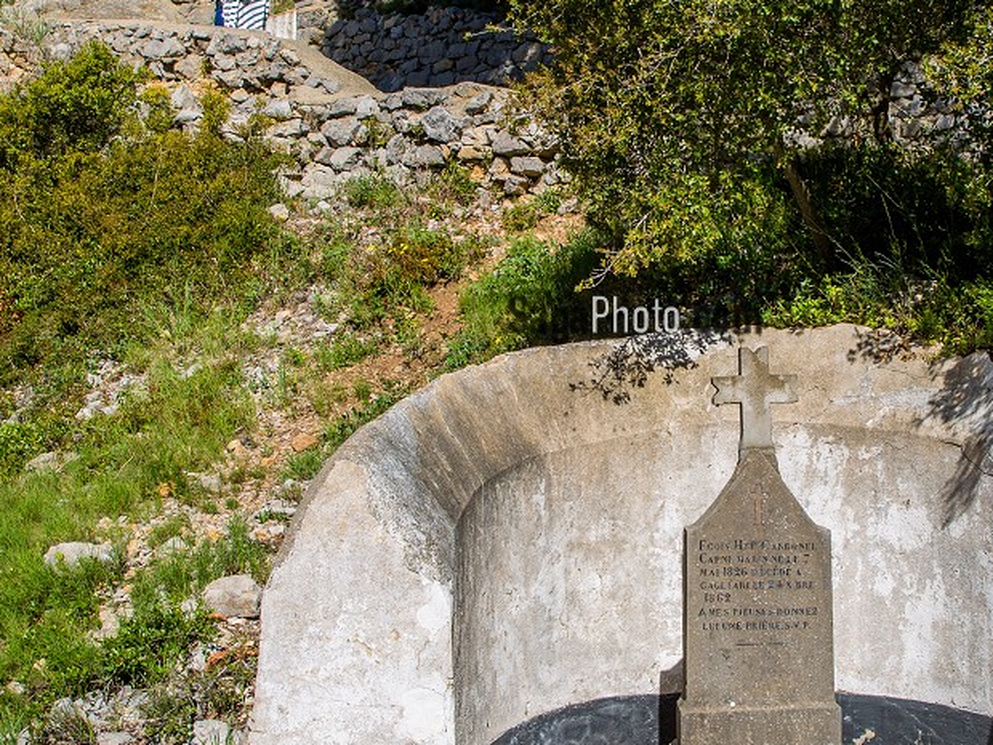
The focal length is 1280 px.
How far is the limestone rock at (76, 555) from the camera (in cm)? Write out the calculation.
Edge pixels: (43, 559), (117, 552)
Actual span ≈ 41.6 cm
Span in pixels = √((117 − 43)² + (559 − 552)²) = 74 px
Depth = focal length × actual span / span in pixels = 1280 × 41.6 / 74 = 719.6 cm
